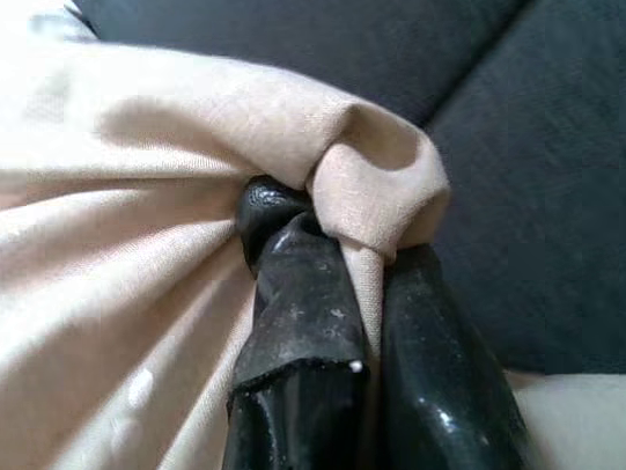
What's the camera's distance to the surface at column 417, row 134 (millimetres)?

78 millimetres.

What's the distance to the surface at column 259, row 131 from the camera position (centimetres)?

7.8 centimetres.

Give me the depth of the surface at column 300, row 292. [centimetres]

6.2 centimetres.

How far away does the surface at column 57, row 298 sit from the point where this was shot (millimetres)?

92 millimetres.

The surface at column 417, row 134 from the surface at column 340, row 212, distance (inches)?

0.9 inches.

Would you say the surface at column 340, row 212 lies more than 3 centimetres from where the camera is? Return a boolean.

True

